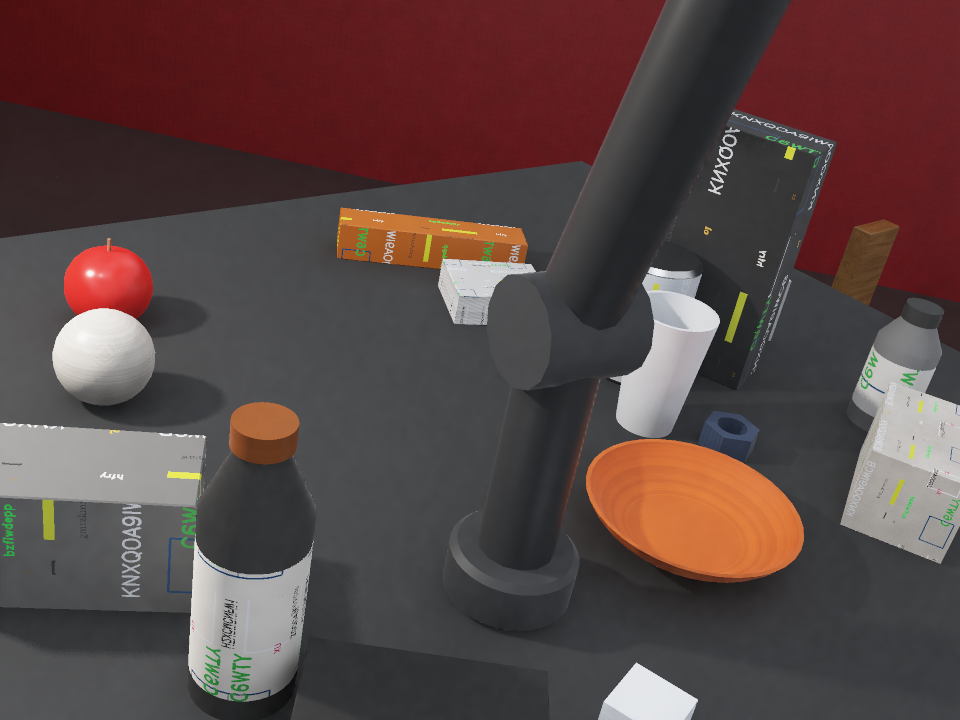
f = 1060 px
Identify whichever of the cup at (666, 364) and the bottle at (251, 570) lies farther from the camera. The cup.
Identify whichever of the nut at (729, 435) and the point at (288, 461) lies farther from the camera. The nut at (729, 435).
Identify whichever of the point at (761, 540) and the point at (482, 261) lies farther from the camera. The point at (482, 261).
Identify whichever of the point at (325, 609) and the point at (498, 232) lies farther from the camera. The point at (498, 232).
